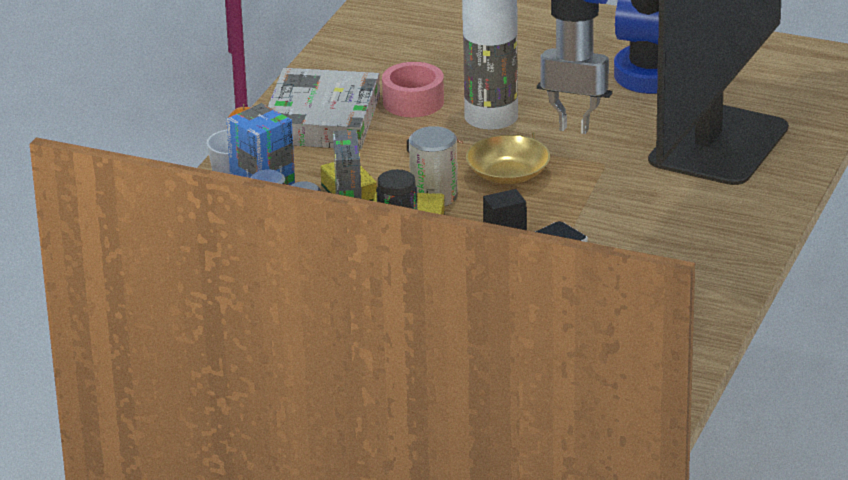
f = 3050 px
Input: i need the depth for the spot at x=245, y=305
1) 4.35 m 2) 2.02 m
Output: 1)
Input: i need the depth for the can at x=434, y=162
1) 4.71 m 2) 2.74 m 3) 8.10 m
Output: 1)
Input: i need the depth for the bowl at x=507, y=158
1) 4.87 m 2) 0.54 m 3) 1.13 m 4) 2.35 m
Output: 1)
Input: i need the depth for the block at x=505, y=209
1) 2.18 m 2) 9.92 m 3) 21.14 m 4) 4.65 m
Output: 4)
Input: i need the depth for the spot at x=414, y=126
1) 4.98 m 2) 10.63 m
Output: 1)
Input: i need the depth for the spot at x=392, y=174
1) 7.47 m 2) 4.59 m 3) 1.73 m 4) 2.82 m
Output: 2)
Input: Which is farther out, the spot at x=633, y=55 or the spot at x=499, y=326?
1) the spot at x=633, y=55 2) the spot at x=499, y=326
Output: 1)
Input: What's the depth of the spot at x=609, y=19 in this frame?
1) 2.53 m 2) 5.28 m 3) 1.22 m
Output: 2)
